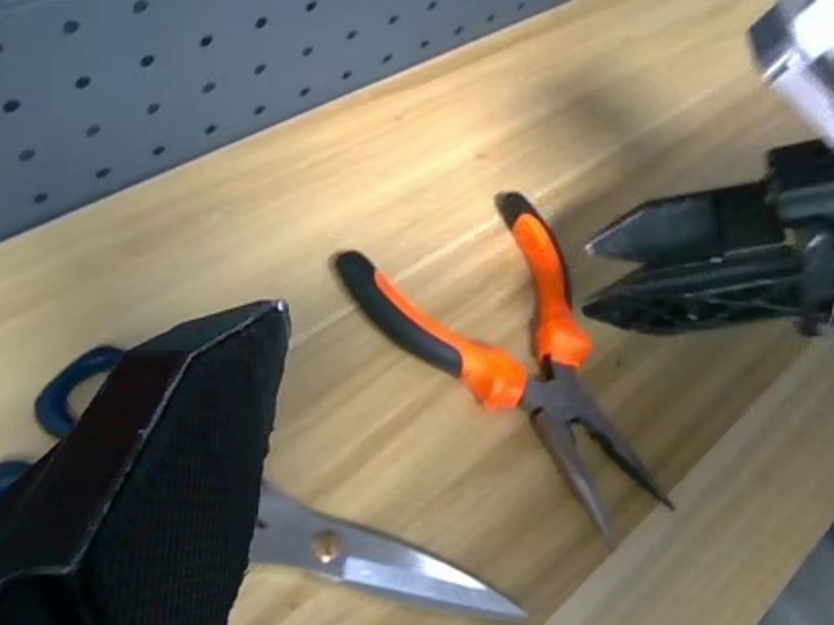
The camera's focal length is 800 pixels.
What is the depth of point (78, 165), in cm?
31.3
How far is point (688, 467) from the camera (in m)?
0.32
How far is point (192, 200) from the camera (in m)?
0.34
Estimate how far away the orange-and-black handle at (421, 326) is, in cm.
32.6
